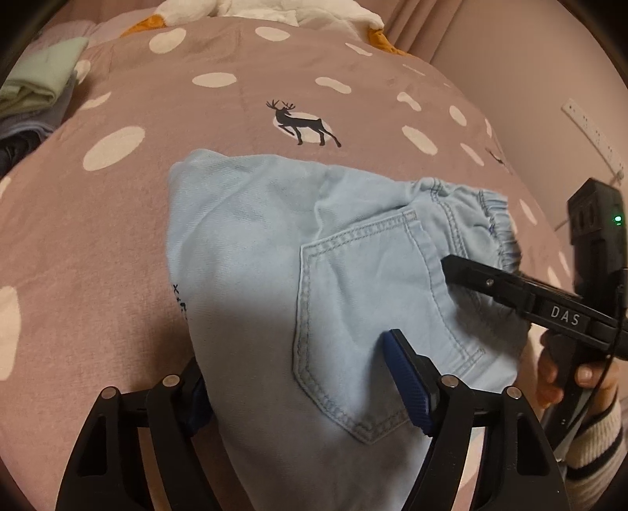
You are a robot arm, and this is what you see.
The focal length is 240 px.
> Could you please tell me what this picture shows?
A folded light blue denim garment lies on a pinkish-brown bedspread with pale spots, with black gripper parts in the foreground.
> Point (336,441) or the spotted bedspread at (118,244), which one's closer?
point (336,441)
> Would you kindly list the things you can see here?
I can see a denim garment with a pocket, a spotted bedspread, black gripper jaws, a hand holding a black device, some folded fabric, a white and orange soft item, a curtain and a power strip or socket panel on the wall.
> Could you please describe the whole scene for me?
The camera looks down at a bed where a piece of pale blue denim clothing has been laid out. Black gripper jaws reach in from the bottom, and a hand holds another black device on the right. Folded fabrics sit at the upper left, and a white and orange soft item lies at the far end of the bed.
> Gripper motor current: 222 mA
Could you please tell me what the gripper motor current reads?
The gripper motor current reads 222 mA.
